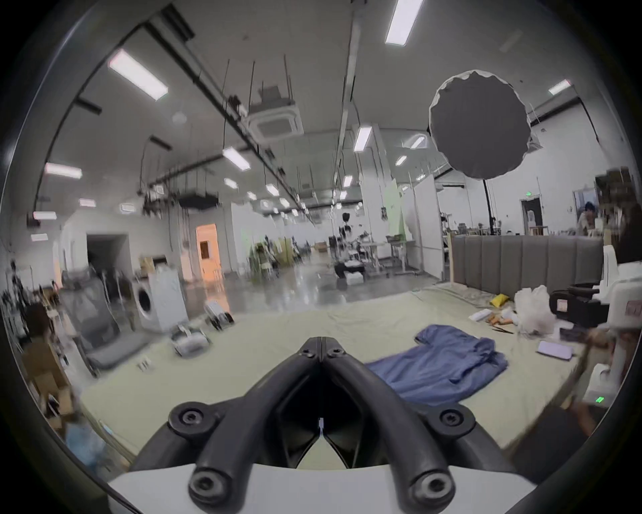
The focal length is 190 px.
### If I'm looking through this camera, how far away is the point at (323, 196)? Answer in a sentence.
In camera coordinates, the point at (323, 196) has a depth of 7.84 m.

### Find the distance between the point at (305, 236) and the camera. Answer in a sentence.
The point at (305, 236) lies at roughly 7.69 m from the camera.

### Now determine: the point at (414, 364) or the point at (272, 227), which is farther from the camera? Answer in a sentence.
Of the point at (414, 364) and the point at (272, 227), the more distant from the viewpoint is the point at (272, 227).

### dist the point at (206, 213) to the point at (319, 218)? Answer in a sentence.
Measured in 3D, the distance from the point at (206, 213) to the point at (319, 218) is 4.72 m.

### How far from the point at (323, 196) is the point at (362, 143)? Answer in a sentence.
Going straight from the point at (362, 143) to the point at (323, 196) covers 3.56 m.

### Which is at a greater distance from the camera, the point at (206, 213) or the point at (362, 143)? Answer in a sentence.
As for the point at (206, 213) and the point at (362, 143), the farther away is the point at (206, 213).

